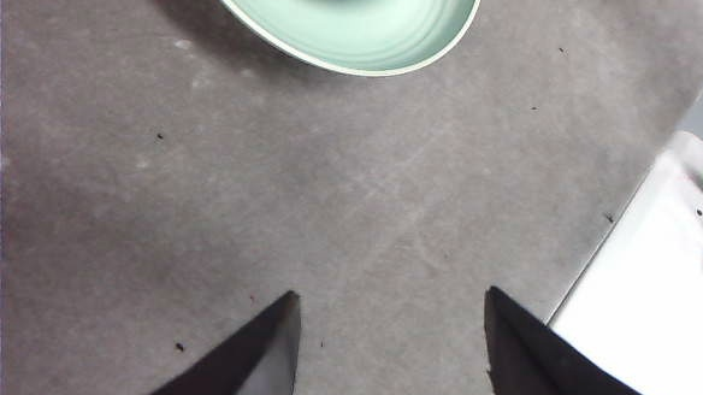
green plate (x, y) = (350, 22)
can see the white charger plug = No
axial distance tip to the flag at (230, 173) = Not in this picture
